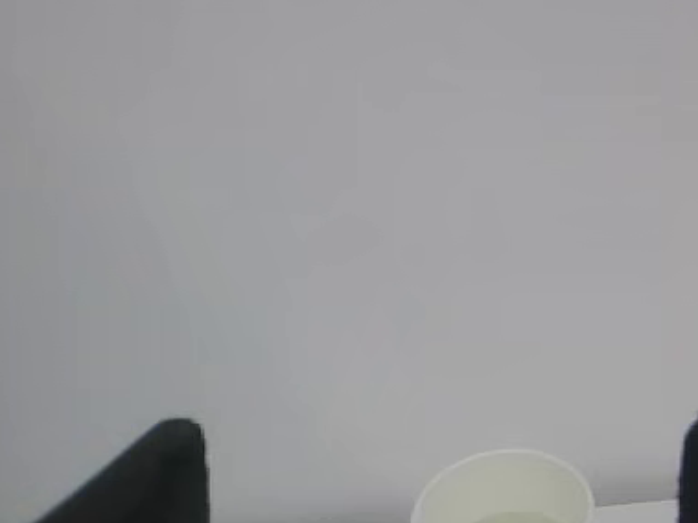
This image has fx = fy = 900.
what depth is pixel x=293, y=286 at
From the viewpoint of this photo, pixel x=293, y=286 is 543 millimetres away.
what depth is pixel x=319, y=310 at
From the viewpoint of this photo, pixel x=319, y=310 is 549 millimetres away.
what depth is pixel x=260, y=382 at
From the viewpoint of this photo, pixel x=260, y=382 is 577 millimetres away.
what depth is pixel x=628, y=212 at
From the viewpoint of this photo, pixel x=628, y=212 is 503 millimetres away.
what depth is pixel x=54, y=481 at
From the viewpoint of this photo, pixel x=54, y=481 is 626 millimetres away.
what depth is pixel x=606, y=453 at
From the viewpoint of this photo, pixel x=606, y=453 is 582 millimetres away.
